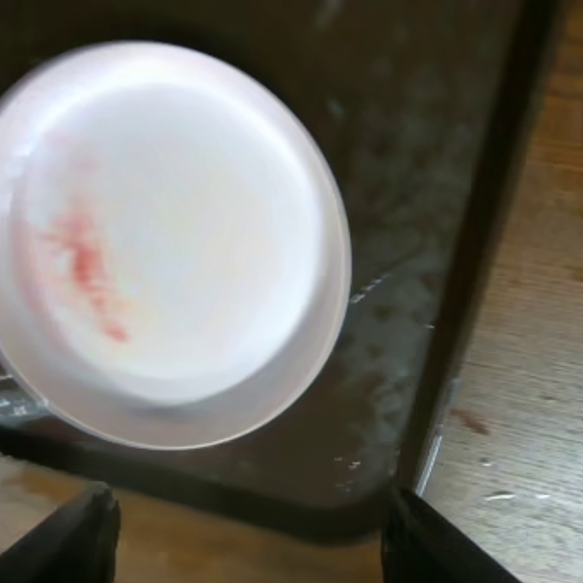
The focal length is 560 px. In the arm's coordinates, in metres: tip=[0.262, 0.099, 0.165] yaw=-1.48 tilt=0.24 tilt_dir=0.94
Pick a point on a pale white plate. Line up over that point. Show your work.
Pale white plate: pixel (152, 242)
Spot straight below the gripper: (316, 283)
Error right in the picture ≈ -0.081 m
Error up in the picture ≈ 0.016 m
Picture right, in the arm's axes = (cos(yaw), sin(yaw)) = (cos(-1.48), sin(-1.48)) = (0.091, -0.996)
Picture up, in the arm's axes = (-sin(yaw), cos(yaw)) = (0.996, 0.091)
Move = error right × picture right + error up × picture up = -0.081 × (0.091, -0.996) + 0.016 × (0.996, 0.091) = (0.009, 0.082) m
Target = tip + move = (0.262, 0.099) + (0.009, 0.082) = (0.271, 0.181) m
Length of the move = √(0.009² + 0.082²) = 0.082 m
Lined up before the move (within 0.02 m)? 0.082 ≥ 0.02, so no
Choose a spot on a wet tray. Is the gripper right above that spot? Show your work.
Wet tray: pixel (406, 76)
Spot straight below the gripper: (316, 283)
Error right in the picture ≈ 0.034 m
Error up in the picture ≈ 0.091 m
Picture right, in the arm's axes = (cos(yaw), sin(yaw)) = (cos(-1.48), sin(-1.48)) = (0.091, -0.996)
Picture up, in the arm's axes = (-sin(yaw), cos(yaw)) = (0.996, 0.091)
Move = error right × picture right + error up × picture up = 0.034 × (0.091, -0.996) + 0.091 × (0.996, 0.091) = (0.094, -0.026) m
Target = tip + move = (0.262, 0.099) + (0.094, -0.026) = (0.356, 0.073) m
Length of the move = √(0.094² + (-0.026)²) = 0.098 m
Lined up (within 0.02 m)? 0.098 ≥ 0.02, so no
